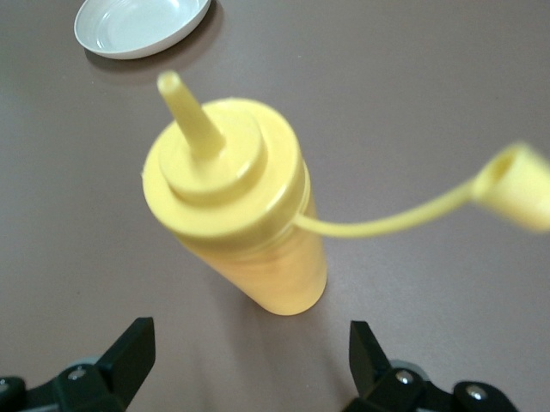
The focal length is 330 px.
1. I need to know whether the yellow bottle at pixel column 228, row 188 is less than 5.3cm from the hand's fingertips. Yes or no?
No.
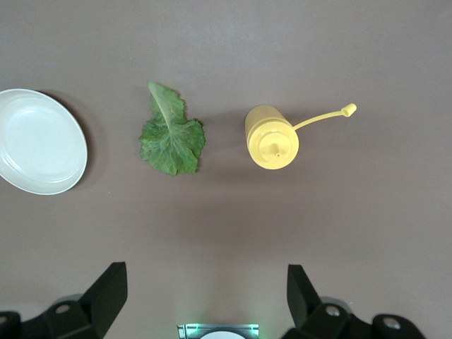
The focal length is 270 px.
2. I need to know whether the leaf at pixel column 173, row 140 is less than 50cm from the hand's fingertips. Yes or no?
Yes.
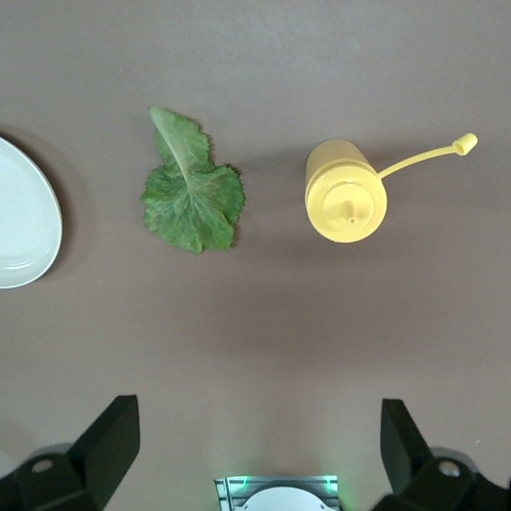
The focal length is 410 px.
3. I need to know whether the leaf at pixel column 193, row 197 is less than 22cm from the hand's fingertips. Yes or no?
No.
